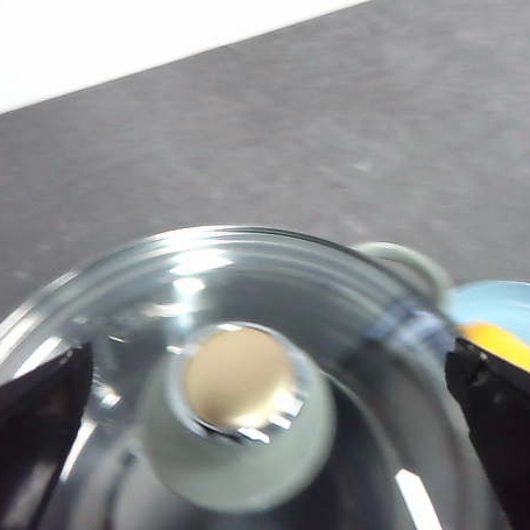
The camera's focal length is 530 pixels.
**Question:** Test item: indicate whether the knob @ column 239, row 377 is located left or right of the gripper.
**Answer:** left

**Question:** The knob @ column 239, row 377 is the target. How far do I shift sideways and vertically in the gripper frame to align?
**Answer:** left by 11 mm and down by 31 mm

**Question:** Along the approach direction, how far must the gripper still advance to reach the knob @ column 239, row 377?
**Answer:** ~37 mm

